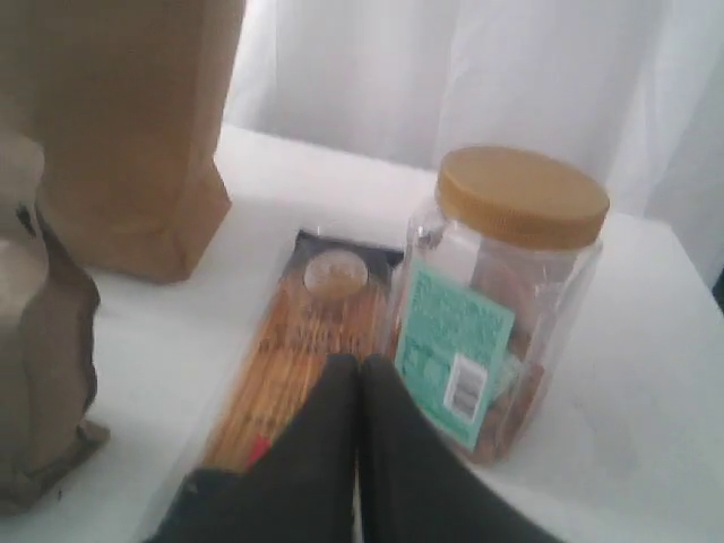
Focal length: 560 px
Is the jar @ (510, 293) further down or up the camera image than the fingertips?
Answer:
Up
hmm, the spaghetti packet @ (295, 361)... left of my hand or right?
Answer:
Left
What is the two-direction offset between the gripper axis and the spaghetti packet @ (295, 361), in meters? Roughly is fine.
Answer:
Left 0.04 meters; down 0.12 meters
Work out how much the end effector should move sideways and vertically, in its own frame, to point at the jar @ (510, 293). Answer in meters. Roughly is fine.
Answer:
Right 0.08 meters; down 0.05 meters
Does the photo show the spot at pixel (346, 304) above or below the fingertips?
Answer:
Above
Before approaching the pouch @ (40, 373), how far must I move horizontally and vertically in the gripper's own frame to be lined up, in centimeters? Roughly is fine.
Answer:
Left 15 centimeters; down 8 centimeters
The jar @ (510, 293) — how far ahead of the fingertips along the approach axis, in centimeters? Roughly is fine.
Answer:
About 17 centimeters
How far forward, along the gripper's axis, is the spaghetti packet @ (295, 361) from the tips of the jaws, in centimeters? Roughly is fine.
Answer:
About 21 centimeters
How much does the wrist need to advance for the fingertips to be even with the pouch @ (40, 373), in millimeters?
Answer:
About 125 millimeters
